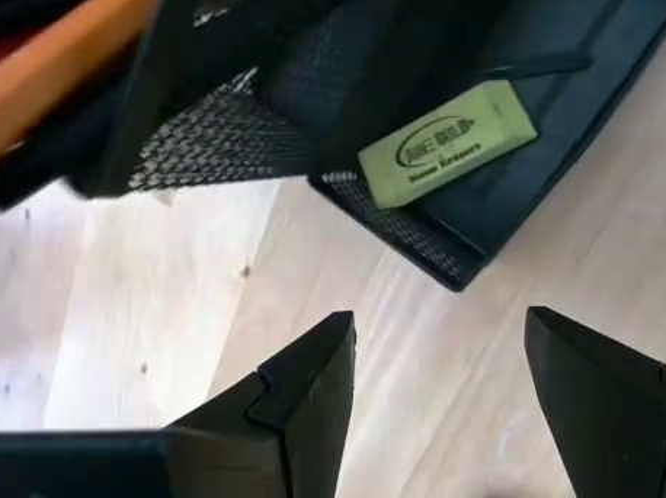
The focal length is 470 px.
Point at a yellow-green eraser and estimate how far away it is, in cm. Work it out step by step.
Location: (448, 143)
Edges: (367, 182), (521, 104)
Size in the image = sqrt((521 - 367)^2 + (182 - 104)^2) = 173 px
True size ≈ 5.1 cm
Depth = focal length * true size / size in the image = 470 * 5.1 / 173 = 13.9 cm
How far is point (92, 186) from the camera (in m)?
0.069
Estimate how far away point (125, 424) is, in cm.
23.5
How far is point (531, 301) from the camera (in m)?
0.148
